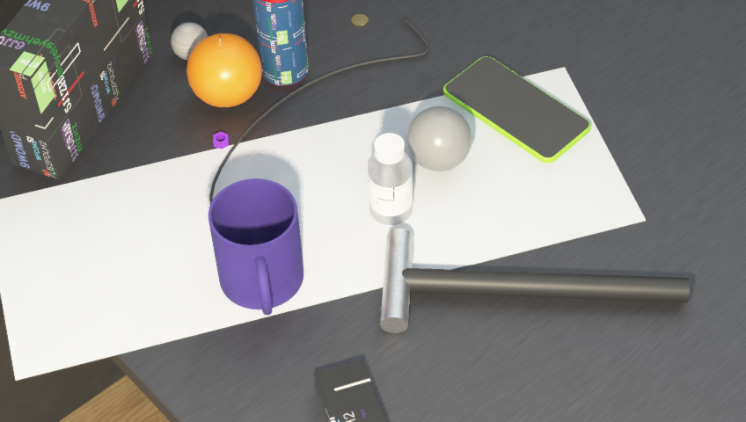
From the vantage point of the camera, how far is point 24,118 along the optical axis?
1.56 meters

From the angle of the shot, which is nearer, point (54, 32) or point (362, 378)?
point (362, 378)

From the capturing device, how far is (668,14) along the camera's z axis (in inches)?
69.44

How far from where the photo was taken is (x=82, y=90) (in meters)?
1.61

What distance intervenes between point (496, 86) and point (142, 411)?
1036mm

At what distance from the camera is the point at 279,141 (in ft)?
5.42

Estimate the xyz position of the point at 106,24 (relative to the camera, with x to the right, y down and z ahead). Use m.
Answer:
(-0.283, -0.199, 1.622)

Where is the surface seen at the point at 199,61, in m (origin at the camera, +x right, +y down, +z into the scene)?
(-0.187, -0.162, 1.641)

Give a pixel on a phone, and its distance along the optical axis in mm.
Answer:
(517,109), 1662 mm

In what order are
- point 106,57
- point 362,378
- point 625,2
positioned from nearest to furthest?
point 362,378 → point 106,57 → point 625,2

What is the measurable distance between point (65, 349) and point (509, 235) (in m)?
0.46

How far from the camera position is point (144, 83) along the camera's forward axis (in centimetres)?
171.5

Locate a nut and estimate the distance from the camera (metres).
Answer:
(221, 137), 1.654 metres

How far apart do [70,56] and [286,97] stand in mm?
249

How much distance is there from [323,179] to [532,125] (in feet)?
0.77

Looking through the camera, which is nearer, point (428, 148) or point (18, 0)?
point (428, 148)

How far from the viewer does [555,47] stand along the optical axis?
68.27 inches

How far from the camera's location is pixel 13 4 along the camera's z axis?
185.8 centimetres

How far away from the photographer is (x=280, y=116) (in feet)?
5.50
